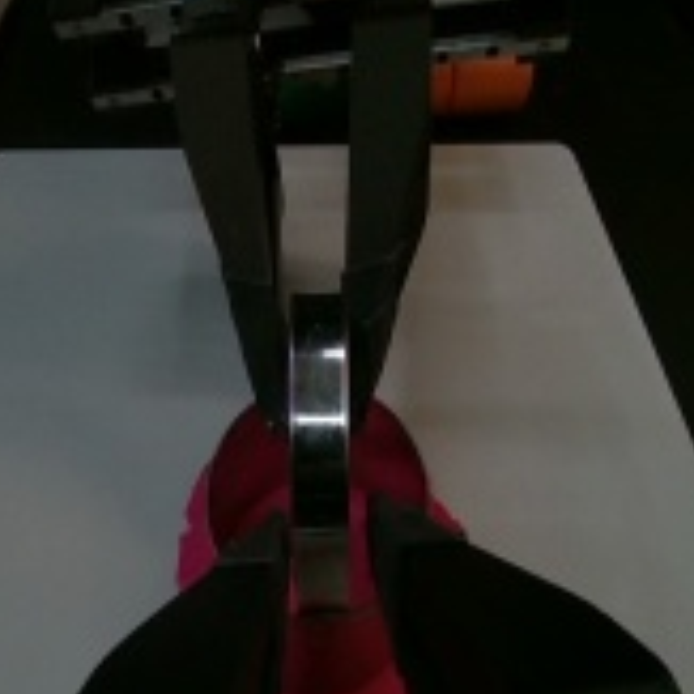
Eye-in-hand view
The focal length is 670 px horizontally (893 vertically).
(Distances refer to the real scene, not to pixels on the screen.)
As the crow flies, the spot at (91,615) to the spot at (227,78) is 11 cm.
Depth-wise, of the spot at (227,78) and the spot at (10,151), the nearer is the spot at (227,78).
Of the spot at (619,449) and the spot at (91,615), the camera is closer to the spot at (91,615).
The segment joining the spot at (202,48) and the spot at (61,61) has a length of 21 cm.
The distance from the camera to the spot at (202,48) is 17 cm.
